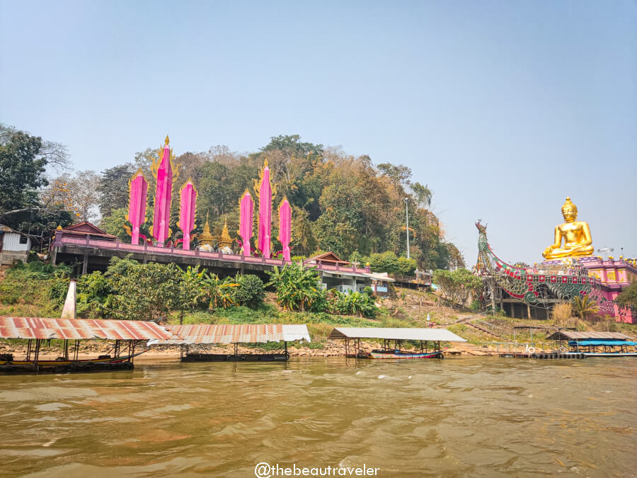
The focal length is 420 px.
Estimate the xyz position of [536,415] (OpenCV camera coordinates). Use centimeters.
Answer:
(544, 440, 1052)

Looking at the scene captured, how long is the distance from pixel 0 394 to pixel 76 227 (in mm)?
19973

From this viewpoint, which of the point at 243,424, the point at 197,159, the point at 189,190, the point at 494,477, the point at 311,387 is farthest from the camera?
the point at 197,159

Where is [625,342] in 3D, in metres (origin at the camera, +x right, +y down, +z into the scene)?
(20.64, 6.95, 28.33)

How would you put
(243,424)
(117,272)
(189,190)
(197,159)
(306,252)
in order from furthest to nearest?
1. (197,159)
2. (306,252)
3. (189,190)
4. (117,272)
5. (243,424)

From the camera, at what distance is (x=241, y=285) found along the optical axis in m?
28.5

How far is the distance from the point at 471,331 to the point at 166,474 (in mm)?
29906

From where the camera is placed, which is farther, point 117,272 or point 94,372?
point 117,272

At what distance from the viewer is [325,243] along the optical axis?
4456 centimetres

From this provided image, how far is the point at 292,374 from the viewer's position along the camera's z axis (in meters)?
17.0

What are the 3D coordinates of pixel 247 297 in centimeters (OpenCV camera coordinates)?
(-476, 388, 2817)

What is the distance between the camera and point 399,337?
22.4 metres

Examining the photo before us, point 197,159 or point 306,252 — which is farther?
point 197,159

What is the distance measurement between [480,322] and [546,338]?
543 centimetres

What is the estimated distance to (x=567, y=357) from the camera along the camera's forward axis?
2669 centimetres

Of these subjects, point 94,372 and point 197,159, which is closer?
point 94,372

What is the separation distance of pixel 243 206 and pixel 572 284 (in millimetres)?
29797

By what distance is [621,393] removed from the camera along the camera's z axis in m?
14.1

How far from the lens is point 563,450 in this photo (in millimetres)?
7672

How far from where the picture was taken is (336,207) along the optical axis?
4734 centimetres

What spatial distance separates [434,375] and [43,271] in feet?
78.5

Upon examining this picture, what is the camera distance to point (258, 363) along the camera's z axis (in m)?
20.4

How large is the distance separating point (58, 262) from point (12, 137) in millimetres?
13497
